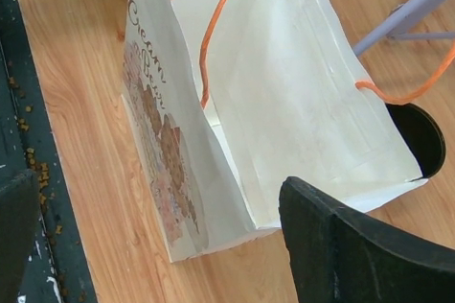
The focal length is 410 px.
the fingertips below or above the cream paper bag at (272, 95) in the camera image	below
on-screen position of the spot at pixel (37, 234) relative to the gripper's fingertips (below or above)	below
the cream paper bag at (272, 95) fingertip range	0.248 metres
